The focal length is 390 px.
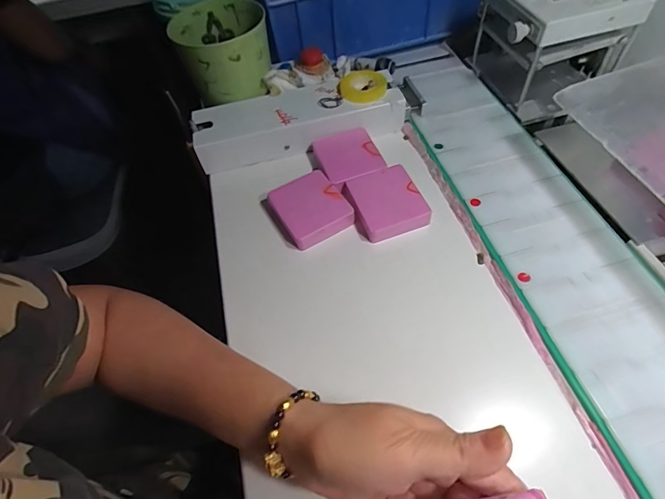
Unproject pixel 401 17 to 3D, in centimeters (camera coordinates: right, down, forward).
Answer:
(10.2, -34.3, 58.0)

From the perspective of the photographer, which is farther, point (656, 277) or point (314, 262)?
point (314, 262)

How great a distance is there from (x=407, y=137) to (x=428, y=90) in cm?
9.6

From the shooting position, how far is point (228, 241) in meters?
0.508

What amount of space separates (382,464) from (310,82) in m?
0.449

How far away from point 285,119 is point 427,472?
39.0 centimetres

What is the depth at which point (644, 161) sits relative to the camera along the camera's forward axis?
311 millimetres

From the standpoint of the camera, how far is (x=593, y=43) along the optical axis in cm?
45.0

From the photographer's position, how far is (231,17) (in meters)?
0.505

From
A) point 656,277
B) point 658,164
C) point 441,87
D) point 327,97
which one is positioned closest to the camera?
point 658,164

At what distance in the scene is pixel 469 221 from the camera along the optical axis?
0.406 m

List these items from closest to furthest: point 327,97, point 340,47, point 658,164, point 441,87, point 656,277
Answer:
point 658,164, point 656,277, point 327,97, point 441,87, point 340,47

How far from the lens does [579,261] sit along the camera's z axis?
0.361 m

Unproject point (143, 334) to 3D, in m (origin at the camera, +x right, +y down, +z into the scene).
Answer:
(-0.142, 0.064, 0.294)

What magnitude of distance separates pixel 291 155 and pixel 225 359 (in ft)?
0.960

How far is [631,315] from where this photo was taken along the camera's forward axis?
32.8cm

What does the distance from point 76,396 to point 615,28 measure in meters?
0.871

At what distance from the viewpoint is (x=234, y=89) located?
1.625ft

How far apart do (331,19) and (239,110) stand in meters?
0.208

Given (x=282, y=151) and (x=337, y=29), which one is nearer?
(x=282, y=151)

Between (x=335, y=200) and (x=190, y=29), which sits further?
(x=190, y=29)

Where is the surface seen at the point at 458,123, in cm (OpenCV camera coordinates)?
(15.8, -15.8, 49.2)

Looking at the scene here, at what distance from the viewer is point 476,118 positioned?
492 millimetres
